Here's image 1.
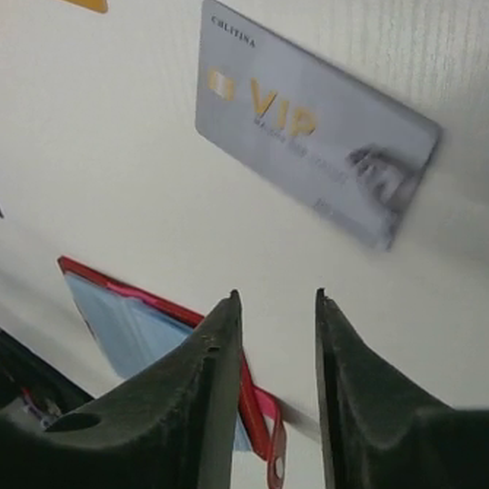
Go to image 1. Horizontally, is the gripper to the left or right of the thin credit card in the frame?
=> left
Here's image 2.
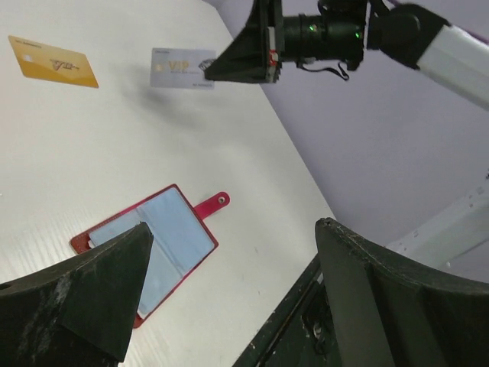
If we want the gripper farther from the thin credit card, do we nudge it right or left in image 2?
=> right
